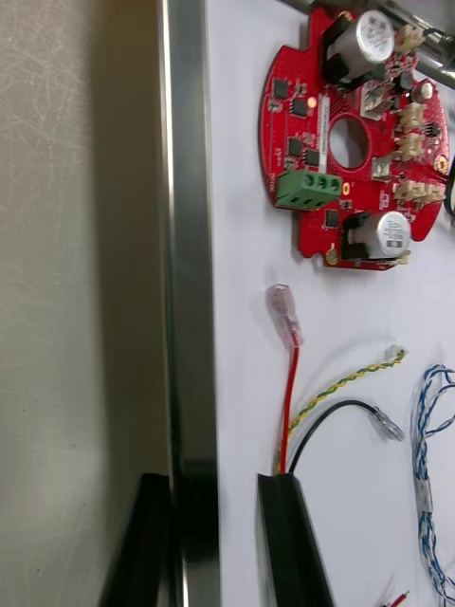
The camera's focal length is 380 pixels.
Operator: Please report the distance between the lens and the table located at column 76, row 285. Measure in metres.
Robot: 0.110
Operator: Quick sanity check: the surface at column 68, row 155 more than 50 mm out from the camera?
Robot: yes
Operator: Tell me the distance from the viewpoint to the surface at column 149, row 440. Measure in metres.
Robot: 0.125
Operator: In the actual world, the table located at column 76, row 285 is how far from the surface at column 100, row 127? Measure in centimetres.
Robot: 4.7
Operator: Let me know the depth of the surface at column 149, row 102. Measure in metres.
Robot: 0.117
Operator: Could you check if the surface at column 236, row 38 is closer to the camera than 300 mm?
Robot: yes
